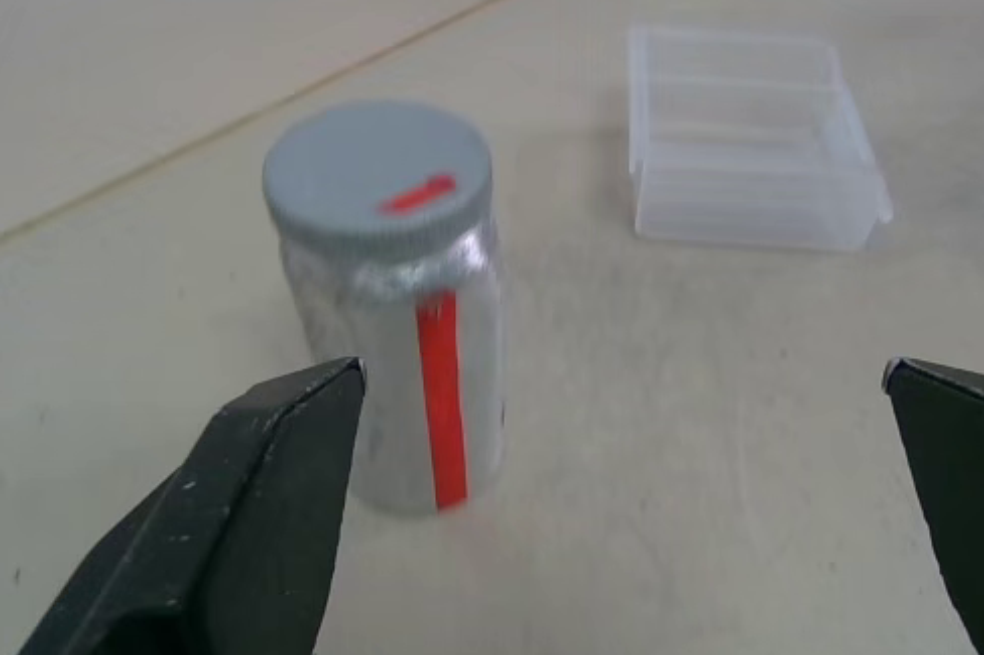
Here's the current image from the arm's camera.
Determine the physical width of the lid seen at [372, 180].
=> 5 cm
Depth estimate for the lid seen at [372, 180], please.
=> 16 cm
